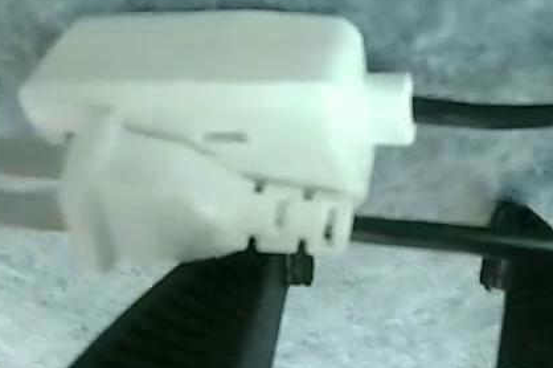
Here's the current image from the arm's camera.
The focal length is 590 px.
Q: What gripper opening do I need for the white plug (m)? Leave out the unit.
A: 0.058
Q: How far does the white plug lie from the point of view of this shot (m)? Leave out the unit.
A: 0.099
